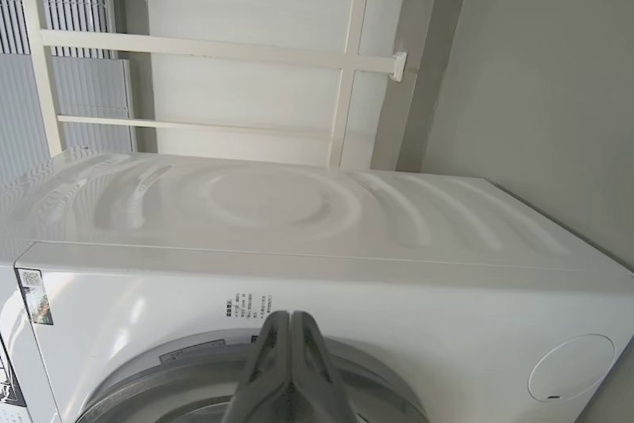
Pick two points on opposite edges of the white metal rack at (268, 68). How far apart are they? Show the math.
Real size ≈ 87.6 cm
Endpoints: (33, 68), (403, 68)
Size in the image = 403 - 33 = 370 px
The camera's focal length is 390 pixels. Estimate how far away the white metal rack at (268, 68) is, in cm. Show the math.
Depth = focal length × real size / size in the image = 390 × 87.6 / 370 = 92.3 cm
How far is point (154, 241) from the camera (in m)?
0.411
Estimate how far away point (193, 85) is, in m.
1.027
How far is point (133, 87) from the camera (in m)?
1.018
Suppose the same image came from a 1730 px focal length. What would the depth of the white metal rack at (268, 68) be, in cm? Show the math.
Depth = focal length × real size / size in the image = 1730 × 87.6 / 370 = 409.6 cm
